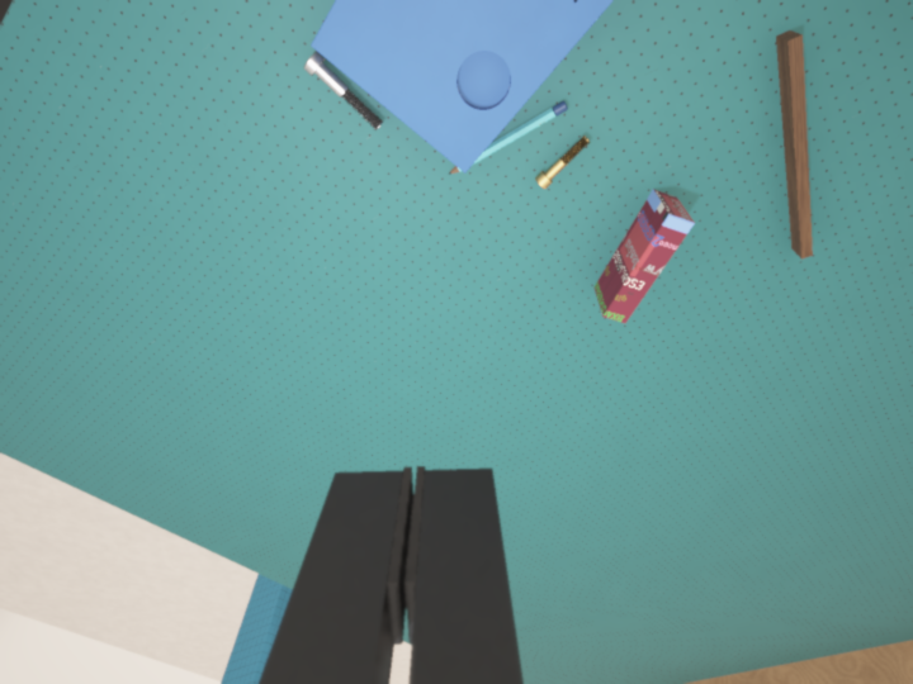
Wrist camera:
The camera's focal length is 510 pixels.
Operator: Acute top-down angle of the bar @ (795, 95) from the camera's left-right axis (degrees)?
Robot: 64
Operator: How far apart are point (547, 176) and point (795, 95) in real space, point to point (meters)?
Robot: 0.173
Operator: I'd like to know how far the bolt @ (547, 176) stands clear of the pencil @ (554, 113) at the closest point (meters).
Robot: 0.022
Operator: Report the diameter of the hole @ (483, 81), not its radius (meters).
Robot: 0.036
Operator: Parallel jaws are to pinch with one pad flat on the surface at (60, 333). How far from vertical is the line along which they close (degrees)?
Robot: 0
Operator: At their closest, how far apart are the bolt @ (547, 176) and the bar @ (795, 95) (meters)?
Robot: 0.131
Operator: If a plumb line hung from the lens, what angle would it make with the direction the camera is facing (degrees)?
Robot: 40
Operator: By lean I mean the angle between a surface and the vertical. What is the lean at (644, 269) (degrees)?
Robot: 89
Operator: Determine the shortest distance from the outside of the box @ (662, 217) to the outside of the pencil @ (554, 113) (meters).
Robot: 0.098
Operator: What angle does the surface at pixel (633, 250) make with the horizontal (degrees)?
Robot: 90
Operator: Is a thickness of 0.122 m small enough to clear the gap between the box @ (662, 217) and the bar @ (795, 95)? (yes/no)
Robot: no
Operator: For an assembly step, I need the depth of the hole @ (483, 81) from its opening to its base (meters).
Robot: 0.007
